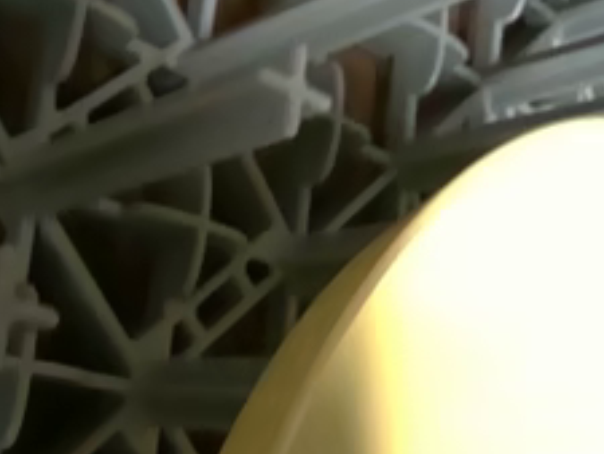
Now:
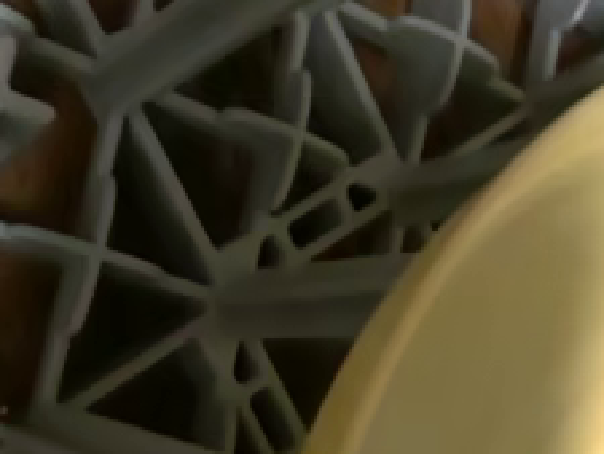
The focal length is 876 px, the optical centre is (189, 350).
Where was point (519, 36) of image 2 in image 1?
[377, 92]
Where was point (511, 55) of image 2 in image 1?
[372, 110]
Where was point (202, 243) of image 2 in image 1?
[117, 334]
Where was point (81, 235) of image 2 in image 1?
[9, 350]
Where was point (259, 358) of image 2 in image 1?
[180, 442]
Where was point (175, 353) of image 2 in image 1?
[101, 448]
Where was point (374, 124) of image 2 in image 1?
[266, 202]
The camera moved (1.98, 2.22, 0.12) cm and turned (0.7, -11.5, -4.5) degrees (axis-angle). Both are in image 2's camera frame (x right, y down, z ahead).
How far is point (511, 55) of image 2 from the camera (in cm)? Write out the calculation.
Same point in image 1: (372, 110)
Lens distortion: small
With the camera's turn undone = (372, 110) rotated by (-0.7, 11.5, 4.5) degrees = (585, 129)
Shift in x = 585 - 511 = 74 px
Pixels from centre = 585 - 189 = 396 px
Depth = (focal length * move right - pixels from centre * move ahead) / shift = (876 * 1.98 - 396 * 0.12) / 74 = (1734.48 - 47.52) / 74 = 1686.96 / 74 = 22.8 cm
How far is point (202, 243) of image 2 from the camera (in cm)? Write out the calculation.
Same point in image 1: (117, 334)
Lens distortion: small
With the camera's turn undone = (117, 334) rotated by (-0.7, 11.5, 4.5) degrees = (294, 346)
Shift in y = 346 - 243 = 103 px
Pixels from centre = 346 - 350 = -4 px
Depth = (focal length * move down - pixels from centre * move ahead) / shift = (876 * 2.22 - (-4) * 0.12) / 103 = (1944.72 - (-0.48)) / 103 = 1945.2 / 103 = 18.9 cm
